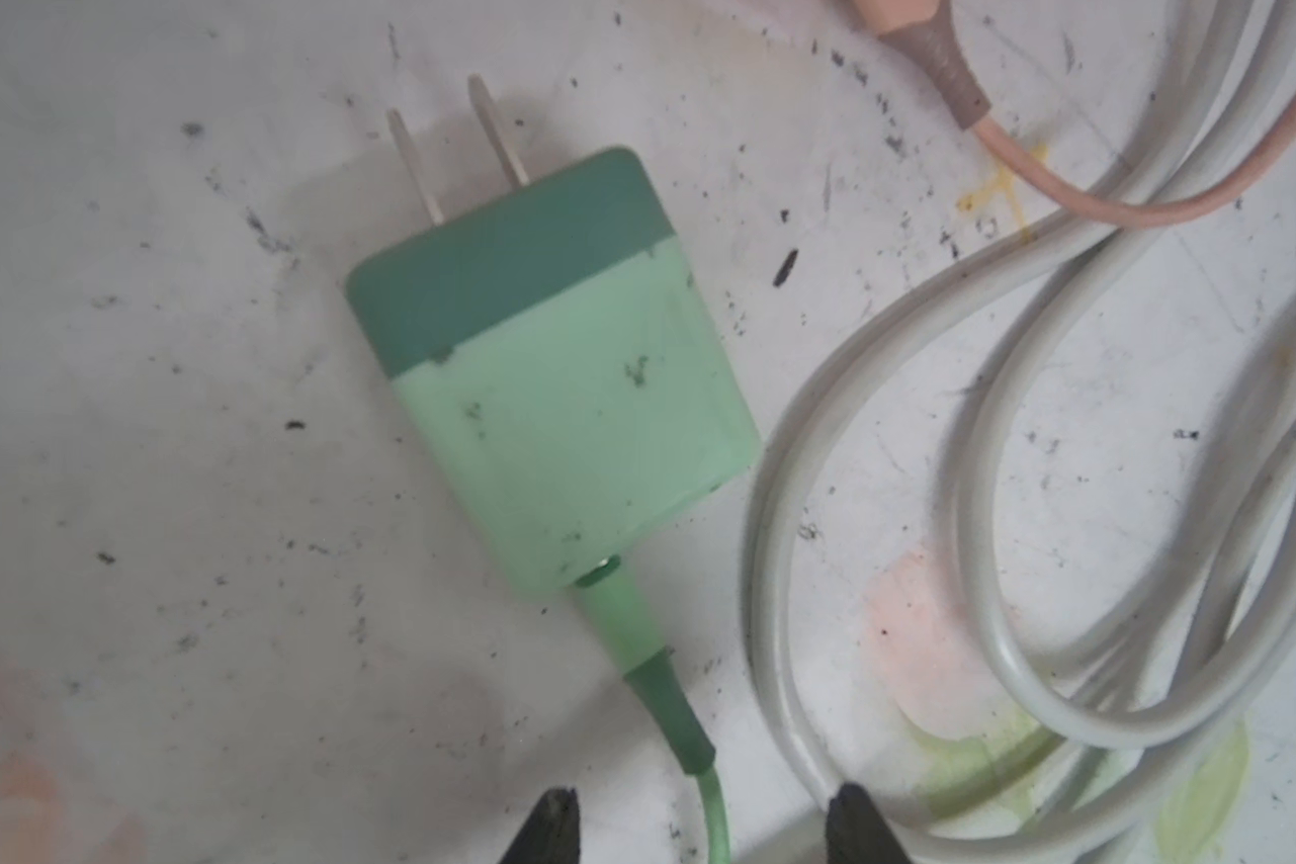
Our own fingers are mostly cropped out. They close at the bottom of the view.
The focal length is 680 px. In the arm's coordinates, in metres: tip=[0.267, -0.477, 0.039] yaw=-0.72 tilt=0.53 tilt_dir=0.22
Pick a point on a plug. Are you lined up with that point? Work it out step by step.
Plug: pixel (538, 328)
Where the gripper would land: (675, 770)
Gap right in the picture ≈ -0.023 m
Gap up in the picture ≈ 0.065 m
Picture right, in the arm's axes = (cos(yaw), sin(yaw)) = (cos(-0.72), sin(-0.72)) = (0.752, -0.659)
Picture up, in the arm's axes = (-sin(yaw), cos(yaw)) = (0.659, 0.752)
Move = gap right · picture right + gap up · picture up = -0.023 · (0.752, -0.659) + 0.065 · (0.659, 0.752) = (0.026, 0.064) m
Target = tip + move = (0.267, -0.477) + (0.026, 0.064) = (0.293, -0.413) m
Distance to move = √(0.026² + 0.064²) = 0.069 m
Lined up (within 0.02 m)? 0.069 ≥ 0.02, so no
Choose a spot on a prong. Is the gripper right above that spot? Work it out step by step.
Prong: pixel (478, 88)
Where the gripper would land: (675, 770)
Gap right in the picture ≈ -0.029 m
Gap up in the picture ≈ 0.102 m
Picture right, in the arm's axes = (cos(yaw), sin(yaw)) = (cos(-0.72), sin(-0.72)) = (0.752, -0.659)
Picture up, in the arm's axes = (-sin(yaw), cos(yaw)) = (0.659, 0.752)
Move = gap right · picture right + gap up · picture up = -0.029 · (0.752, -0.659) + 0.102 · (0.659, 0.752) = (0.045, 0.096) m
Target = tip + move = (0.267, -0.477) + (0.045, 0.096) = (0.312, -0.381) m
Distance to move = √(0.045² + 0.096²) = 0.106 m
Lined up (within 0.02 m)? 0.106 ≥ 0.02, so no
